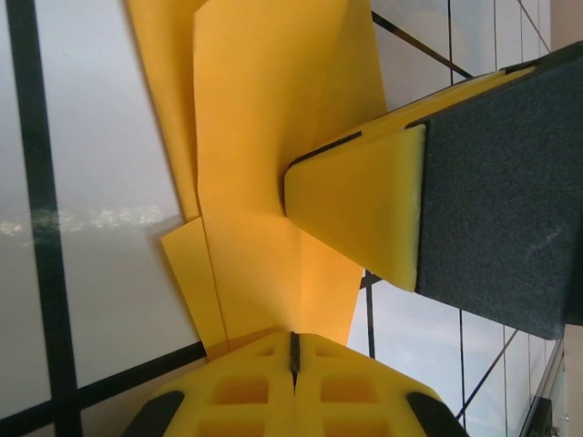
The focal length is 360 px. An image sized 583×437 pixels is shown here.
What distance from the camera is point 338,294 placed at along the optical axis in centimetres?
11.6

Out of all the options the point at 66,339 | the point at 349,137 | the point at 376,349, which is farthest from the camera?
the point at 376,349

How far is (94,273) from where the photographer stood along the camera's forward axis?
0.065 m

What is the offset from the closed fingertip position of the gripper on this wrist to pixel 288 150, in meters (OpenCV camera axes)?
(-0.002, -0.053, 0.005)

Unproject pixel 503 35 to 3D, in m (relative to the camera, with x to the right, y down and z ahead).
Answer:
(0.173, -0.150, 0.288)

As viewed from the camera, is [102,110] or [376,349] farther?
[376,349]

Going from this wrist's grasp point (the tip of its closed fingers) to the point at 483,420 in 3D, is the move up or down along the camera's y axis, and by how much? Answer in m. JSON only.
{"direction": "down", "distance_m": 0.103}

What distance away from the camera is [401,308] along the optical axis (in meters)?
0.154

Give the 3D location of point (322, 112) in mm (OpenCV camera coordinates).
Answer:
(10, -34, 112)

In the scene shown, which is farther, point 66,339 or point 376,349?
point 376,349

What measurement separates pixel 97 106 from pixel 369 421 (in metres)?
0.073

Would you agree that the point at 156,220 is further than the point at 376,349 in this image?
No

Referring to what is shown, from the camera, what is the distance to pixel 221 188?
0.082m

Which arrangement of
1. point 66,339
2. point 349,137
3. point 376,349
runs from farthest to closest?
point 376,349 → point 349,137 → point 66,339

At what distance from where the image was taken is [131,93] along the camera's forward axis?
0.070 meters

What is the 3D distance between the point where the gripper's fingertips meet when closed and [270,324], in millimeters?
10

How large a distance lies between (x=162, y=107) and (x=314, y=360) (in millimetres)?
61

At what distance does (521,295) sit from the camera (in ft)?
0.241

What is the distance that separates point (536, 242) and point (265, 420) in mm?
60

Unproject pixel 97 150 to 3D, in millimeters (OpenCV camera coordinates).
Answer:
(-35, -13, 66)

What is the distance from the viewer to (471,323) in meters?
0.225

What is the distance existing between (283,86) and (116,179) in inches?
1.93

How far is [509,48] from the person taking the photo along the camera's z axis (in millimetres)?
304

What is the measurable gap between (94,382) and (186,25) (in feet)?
0.239

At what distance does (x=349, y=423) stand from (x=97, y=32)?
82 millimetres

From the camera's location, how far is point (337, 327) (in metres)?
0.116

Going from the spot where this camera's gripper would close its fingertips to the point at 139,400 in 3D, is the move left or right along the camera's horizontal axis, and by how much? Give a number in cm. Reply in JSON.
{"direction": "left", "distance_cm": 3.1}
